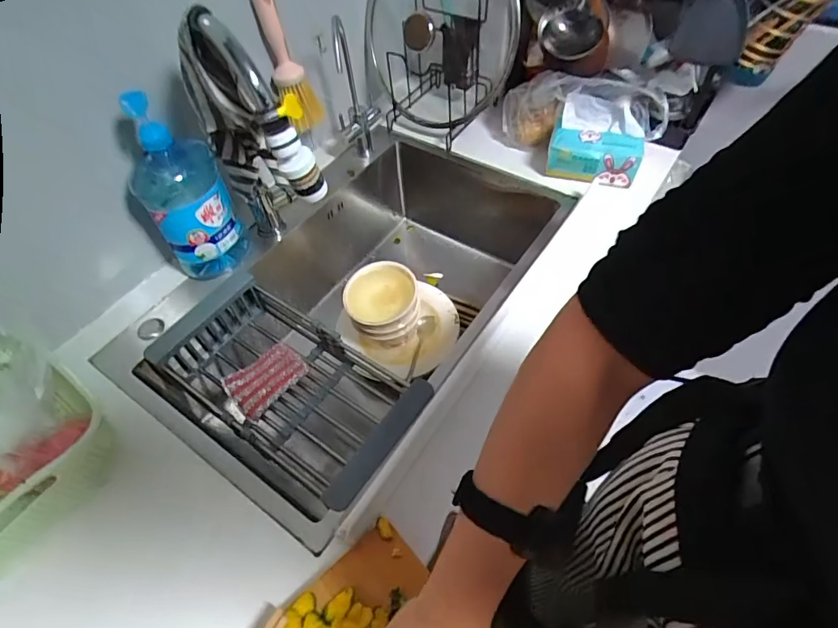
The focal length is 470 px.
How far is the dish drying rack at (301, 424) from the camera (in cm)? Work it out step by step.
Edges: (184, 315), (380, 465)
Physical span ~ 36.2 cm
Apparent span = sqrt((380 - 184)**2 + (465 - 315)**2) = 247 px
Distance = focal length * physical span / apparent span = 470 * 36.2 / 247 = 68.9 cm
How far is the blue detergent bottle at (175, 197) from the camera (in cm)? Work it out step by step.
Edges: (120, 95), (234, 267)
Physical span ~ 28.8 cm
Apparent span = sqrt((234 - 120)**2 + (267 - 95)**2) = 206 px
Distance = focal length * physical span / apparent span = 470 * 28.8 / 206 = 65.7 cm
